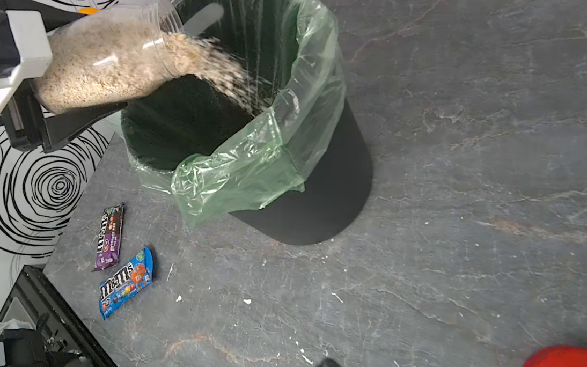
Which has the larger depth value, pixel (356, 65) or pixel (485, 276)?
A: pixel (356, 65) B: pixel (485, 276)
A
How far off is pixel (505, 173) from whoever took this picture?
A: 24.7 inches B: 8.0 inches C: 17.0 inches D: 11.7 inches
C
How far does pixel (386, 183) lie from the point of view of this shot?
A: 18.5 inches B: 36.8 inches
A
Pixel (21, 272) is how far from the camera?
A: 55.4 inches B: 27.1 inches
B
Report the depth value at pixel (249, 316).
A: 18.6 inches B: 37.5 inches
A
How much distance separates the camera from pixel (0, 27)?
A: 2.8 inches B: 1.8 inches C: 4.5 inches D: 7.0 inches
D
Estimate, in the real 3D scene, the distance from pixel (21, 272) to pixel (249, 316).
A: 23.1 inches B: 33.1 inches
A
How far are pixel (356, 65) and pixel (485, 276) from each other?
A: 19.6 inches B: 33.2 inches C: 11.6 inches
C
